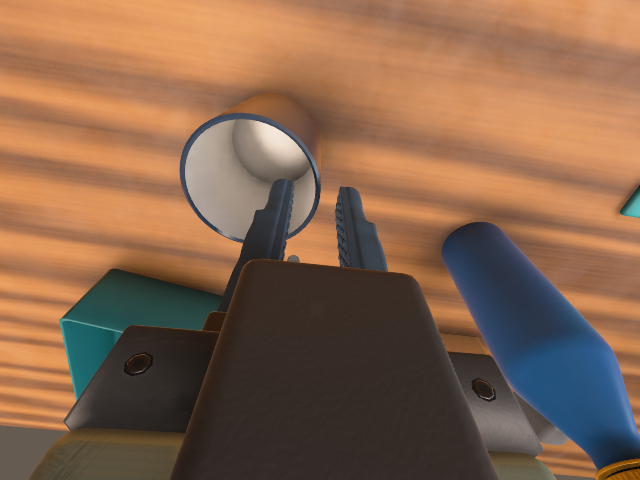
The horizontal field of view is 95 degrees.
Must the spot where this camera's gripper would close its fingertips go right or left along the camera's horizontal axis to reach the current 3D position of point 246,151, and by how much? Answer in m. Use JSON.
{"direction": "left", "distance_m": 0.059}

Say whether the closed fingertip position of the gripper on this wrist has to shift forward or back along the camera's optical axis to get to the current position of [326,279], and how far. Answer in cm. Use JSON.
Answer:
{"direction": "back", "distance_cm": 11.9}

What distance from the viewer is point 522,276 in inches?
8.43

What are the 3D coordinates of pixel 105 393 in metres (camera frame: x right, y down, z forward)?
(-0.036, 0.026, 0.050)

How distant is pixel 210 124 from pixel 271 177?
11.0 centimetres

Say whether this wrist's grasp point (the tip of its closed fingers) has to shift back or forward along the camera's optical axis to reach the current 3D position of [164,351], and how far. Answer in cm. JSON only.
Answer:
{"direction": "back", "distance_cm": 10.9}

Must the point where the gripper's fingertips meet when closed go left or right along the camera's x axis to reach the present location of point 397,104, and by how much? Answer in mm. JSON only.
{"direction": "right", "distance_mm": 63}

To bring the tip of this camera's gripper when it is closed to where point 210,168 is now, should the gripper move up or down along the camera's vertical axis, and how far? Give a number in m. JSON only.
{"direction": "up", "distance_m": 0.024}

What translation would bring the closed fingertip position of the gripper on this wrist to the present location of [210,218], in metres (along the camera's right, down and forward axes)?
(-0.066, 0.011, 0.018)

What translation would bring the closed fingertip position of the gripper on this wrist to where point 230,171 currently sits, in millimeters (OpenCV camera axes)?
(-68, -29, 65)

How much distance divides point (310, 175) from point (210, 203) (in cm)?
8.2

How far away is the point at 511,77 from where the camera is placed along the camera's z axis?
0.218m

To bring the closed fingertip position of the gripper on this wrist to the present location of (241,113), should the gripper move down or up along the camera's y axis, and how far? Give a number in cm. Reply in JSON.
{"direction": "up", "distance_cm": 3.9}

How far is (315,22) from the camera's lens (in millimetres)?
203

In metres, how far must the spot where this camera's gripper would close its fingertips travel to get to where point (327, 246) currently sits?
0.142

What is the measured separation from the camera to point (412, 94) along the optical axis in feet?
0.740

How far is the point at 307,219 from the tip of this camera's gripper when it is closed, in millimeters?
18

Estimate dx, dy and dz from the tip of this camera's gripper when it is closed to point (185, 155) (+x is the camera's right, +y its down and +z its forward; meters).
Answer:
(-0.070, -0.021, -0.008)

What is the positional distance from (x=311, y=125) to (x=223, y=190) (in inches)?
3.05

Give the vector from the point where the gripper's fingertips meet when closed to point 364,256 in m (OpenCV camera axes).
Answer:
(0.019, 0.031, -0.058)
